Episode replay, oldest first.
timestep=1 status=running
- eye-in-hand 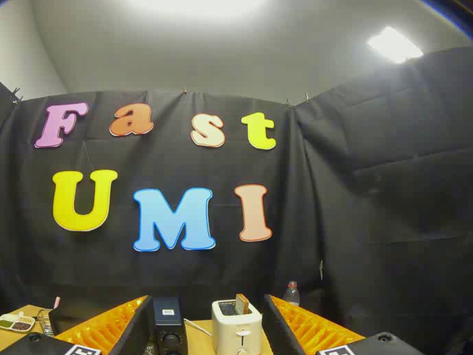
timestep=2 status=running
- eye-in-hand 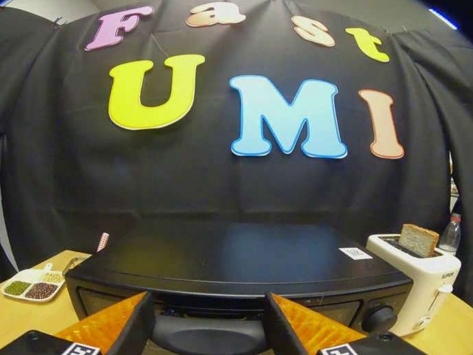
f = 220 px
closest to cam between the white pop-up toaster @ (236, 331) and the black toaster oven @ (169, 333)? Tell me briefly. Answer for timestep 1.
Closer: the black toaster oven
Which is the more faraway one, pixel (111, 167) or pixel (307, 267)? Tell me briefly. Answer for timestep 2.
That's pixel (111, 167).
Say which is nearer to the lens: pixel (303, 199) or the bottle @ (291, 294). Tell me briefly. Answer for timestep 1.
Looks like the bottle @ (291, 294).
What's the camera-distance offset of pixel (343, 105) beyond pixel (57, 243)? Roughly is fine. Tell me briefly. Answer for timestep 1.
30cm.
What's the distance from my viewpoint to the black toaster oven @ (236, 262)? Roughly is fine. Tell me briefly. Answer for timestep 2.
20cm.
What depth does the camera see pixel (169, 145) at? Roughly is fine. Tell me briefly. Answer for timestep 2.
60cm from the camera.
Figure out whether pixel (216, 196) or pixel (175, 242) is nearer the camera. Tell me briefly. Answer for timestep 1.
Pixel (175, 242), it seems.
